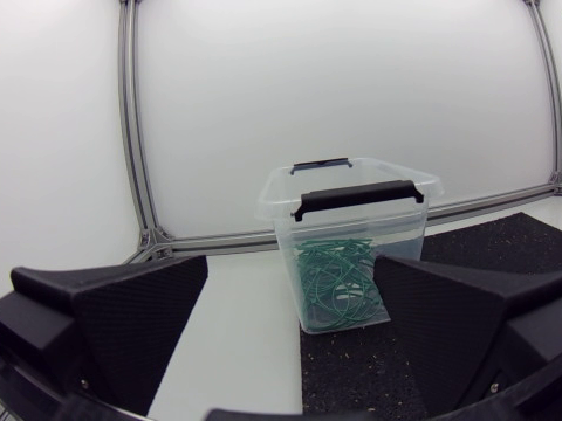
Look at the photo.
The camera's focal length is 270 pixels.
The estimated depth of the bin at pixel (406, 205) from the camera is 0.23m.
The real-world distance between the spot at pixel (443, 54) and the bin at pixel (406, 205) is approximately 0.58m.
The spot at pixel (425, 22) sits 0.49m from the camera.
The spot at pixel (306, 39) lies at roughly 0.52m from the camera.
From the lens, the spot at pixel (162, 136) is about 0.59m away.
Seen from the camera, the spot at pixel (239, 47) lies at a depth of 0.53m.
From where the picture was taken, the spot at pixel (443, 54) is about 0.51m away.
